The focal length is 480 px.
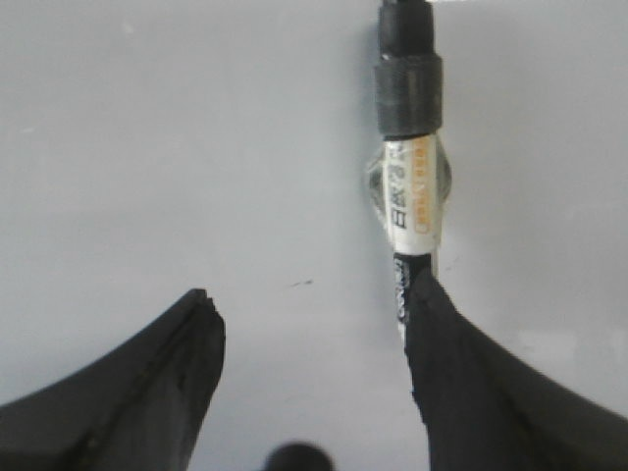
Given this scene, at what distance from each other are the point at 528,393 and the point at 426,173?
0.326ft

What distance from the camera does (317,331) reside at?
0.716ft

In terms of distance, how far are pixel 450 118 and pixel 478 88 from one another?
0.01 metres

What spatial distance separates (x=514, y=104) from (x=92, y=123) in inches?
6.30

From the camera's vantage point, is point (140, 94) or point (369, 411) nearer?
point (140, 94)

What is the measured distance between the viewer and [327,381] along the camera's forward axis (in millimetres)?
228

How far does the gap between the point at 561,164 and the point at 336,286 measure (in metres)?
0.10

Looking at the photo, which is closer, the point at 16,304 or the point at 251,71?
the point at 251,71

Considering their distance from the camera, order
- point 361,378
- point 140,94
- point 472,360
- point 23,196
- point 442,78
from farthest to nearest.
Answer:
point 361,378, point 23,196, point 140,94, point 442,78, point 472,360

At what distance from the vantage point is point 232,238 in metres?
0.20

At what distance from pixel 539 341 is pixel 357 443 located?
101 millimetres

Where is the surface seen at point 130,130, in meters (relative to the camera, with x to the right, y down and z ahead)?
(-0.072, -0.033, 0.190)

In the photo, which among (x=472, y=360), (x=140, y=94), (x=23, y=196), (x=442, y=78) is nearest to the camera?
(x=472, y=360)

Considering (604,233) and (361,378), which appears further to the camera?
(361,378)

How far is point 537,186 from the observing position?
0.606 ft

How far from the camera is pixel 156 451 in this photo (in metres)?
0.08

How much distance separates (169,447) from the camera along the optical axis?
8.9 centimetres

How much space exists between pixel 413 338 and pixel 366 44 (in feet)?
0.35

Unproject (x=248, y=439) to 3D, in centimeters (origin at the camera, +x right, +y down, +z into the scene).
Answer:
(-3.4, 11.5, 24.7)

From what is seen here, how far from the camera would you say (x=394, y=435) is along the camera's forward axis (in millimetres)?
237

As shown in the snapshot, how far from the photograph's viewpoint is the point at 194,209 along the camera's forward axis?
201mm

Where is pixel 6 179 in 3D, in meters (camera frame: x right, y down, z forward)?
(-0.129, -0.014, 0.203)

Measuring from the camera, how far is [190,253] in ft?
0.69
